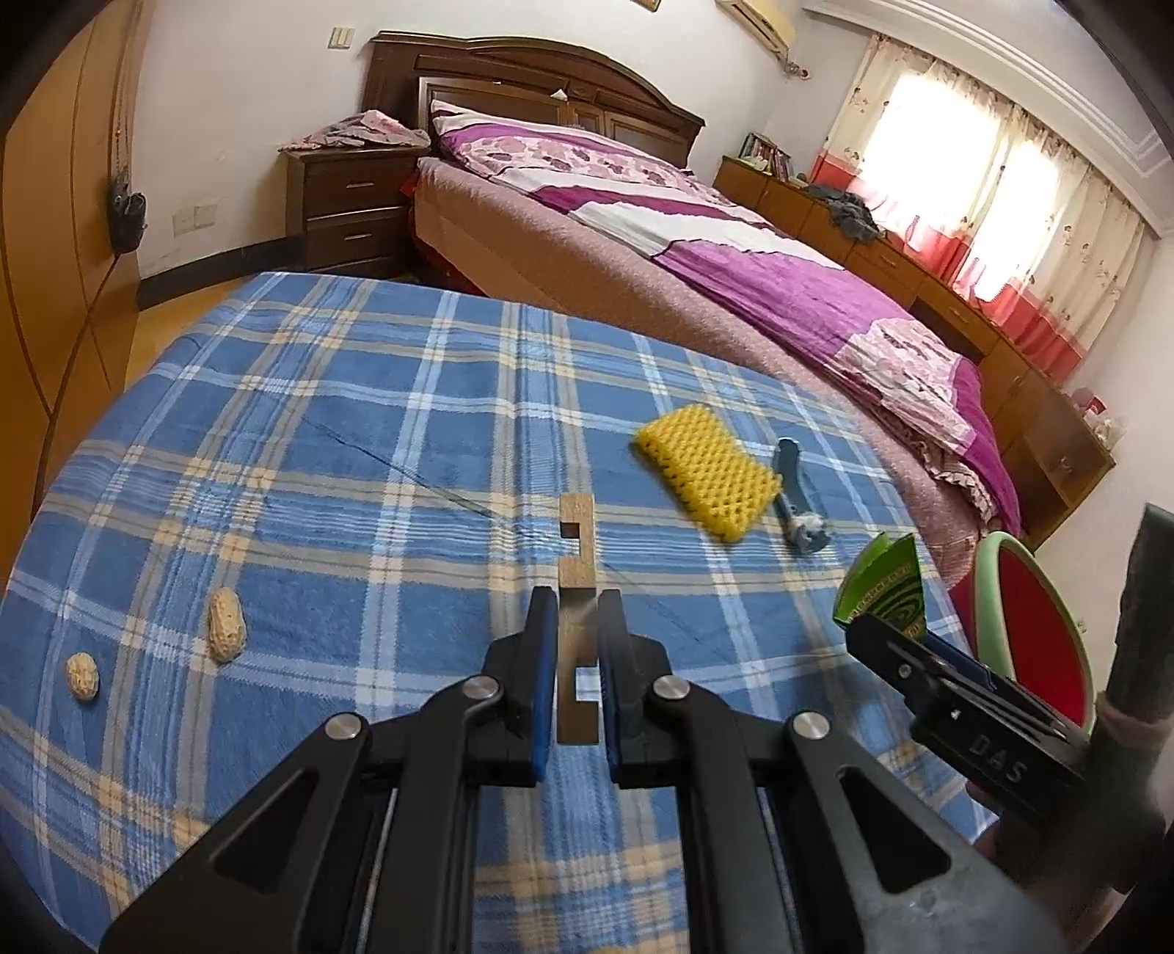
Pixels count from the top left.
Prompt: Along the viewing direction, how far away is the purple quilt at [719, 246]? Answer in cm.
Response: 92.5cm

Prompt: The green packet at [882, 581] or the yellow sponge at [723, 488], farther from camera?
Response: the yellow sponge

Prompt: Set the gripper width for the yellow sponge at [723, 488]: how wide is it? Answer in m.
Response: 0.078m

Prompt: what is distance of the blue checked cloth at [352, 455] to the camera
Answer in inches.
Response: 7.5in

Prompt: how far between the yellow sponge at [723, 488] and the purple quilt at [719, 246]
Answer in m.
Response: 0.927m

